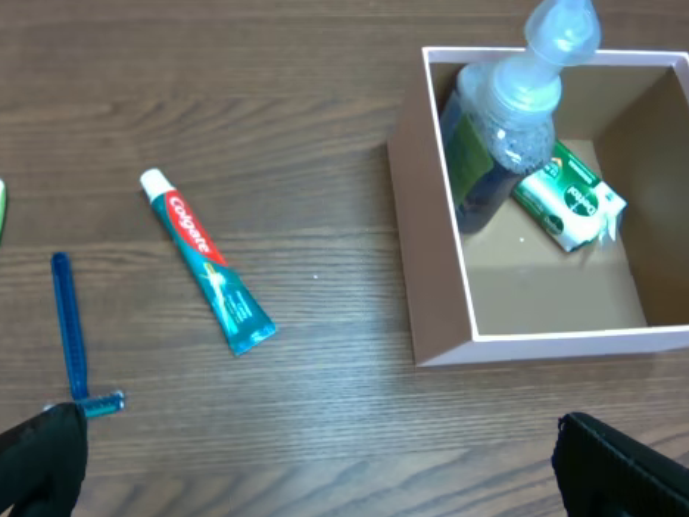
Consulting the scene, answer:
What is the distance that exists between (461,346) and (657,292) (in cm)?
19.2

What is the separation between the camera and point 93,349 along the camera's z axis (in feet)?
1.008

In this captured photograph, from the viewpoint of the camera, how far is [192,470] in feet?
0.954

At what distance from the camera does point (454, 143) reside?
0.311m

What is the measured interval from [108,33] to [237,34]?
10.9 cm

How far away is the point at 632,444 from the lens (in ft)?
0.257

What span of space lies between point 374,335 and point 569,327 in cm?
14.6

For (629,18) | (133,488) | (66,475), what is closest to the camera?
(66,475)

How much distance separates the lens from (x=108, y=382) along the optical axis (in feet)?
0.989

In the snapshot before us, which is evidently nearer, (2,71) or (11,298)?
(11,298)

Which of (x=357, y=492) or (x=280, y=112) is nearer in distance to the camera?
(x=357, y=492)

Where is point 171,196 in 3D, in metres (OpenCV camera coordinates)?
(-0.122, -0.044, 0.332)

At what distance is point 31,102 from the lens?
364mm

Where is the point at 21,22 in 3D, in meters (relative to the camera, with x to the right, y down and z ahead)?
(-0.273, -0.200, 0.390)

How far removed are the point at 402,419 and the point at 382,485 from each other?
0.141 feet

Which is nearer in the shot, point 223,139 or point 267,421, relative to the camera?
point 267,421

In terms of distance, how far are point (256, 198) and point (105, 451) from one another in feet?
0.650

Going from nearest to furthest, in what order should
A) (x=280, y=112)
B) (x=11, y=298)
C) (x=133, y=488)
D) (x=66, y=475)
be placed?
(x=66, y=475)
(x=133, y=488)
(x=11, y=298)
(x=280, y=112)

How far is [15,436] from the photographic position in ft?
0.244

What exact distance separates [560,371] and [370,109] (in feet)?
0.823

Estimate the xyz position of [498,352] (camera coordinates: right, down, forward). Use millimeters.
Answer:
(91, 56, 287)

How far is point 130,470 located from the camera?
28.6 centimetres

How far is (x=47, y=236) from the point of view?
329mm
